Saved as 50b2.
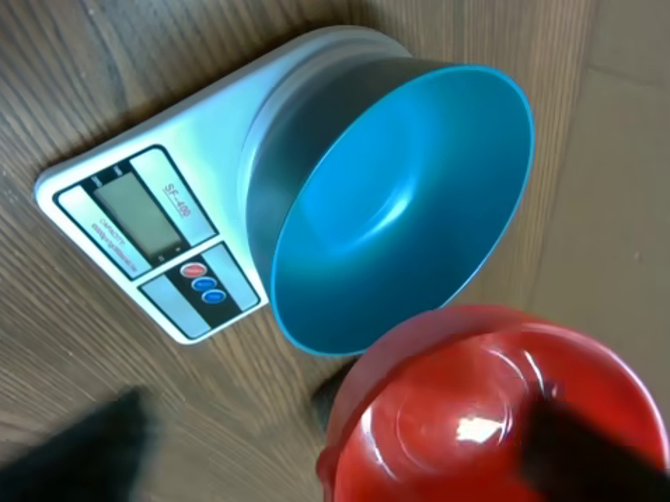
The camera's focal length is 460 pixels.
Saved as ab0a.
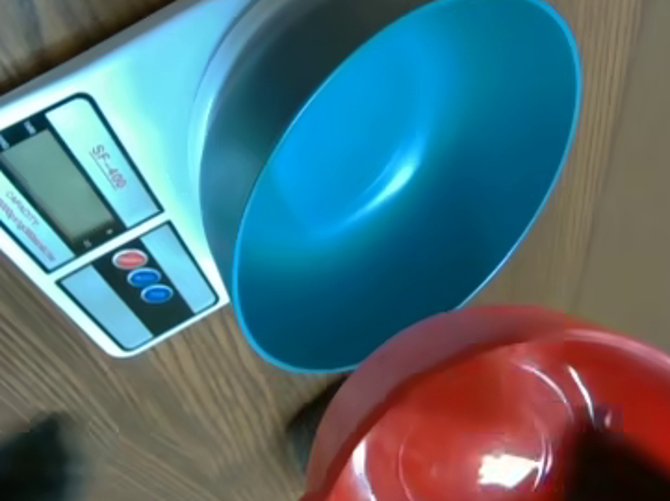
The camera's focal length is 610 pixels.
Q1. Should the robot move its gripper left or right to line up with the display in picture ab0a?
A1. left

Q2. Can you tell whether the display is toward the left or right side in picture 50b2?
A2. left

